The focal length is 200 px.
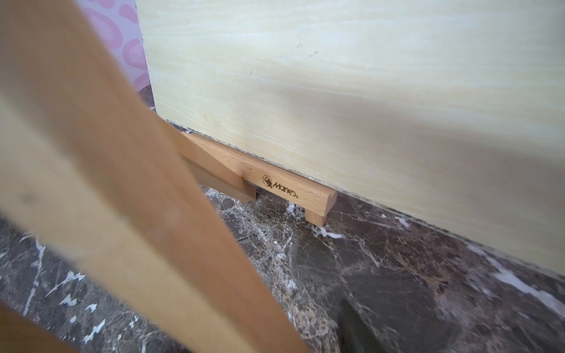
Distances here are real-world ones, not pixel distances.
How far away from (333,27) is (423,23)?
4.8cm

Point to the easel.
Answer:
[129, 189]

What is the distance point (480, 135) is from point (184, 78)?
0.261 metres

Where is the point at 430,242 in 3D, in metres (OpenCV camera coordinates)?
(0.130, 0.053, 0.172)

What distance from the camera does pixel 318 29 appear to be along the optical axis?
12.9 cm

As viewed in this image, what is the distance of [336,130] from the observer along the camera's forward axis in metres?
0.144

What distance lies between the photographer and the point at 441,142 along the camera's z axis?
0.371ft

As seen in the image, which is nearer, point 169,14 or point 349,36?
point 349,36

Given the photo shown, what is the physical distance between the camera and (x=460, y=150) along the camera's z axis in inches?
4.31

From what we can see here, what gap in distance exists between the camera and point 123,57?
497 mm

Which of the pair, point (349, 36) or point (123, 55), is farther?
point (123, 55)

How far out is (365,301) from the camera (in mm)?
158

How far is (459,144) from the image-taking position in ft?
0.358

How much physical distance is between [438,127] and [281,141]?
0.358 ft

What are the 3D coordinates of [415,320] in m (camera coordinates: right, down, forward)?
(0.099, 0.098, 0.145)

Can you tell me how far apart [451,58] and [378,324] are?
16.7 cm

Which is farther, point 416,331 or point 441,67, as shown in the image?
point 416,331

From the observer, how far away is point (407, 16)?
104 millimetres
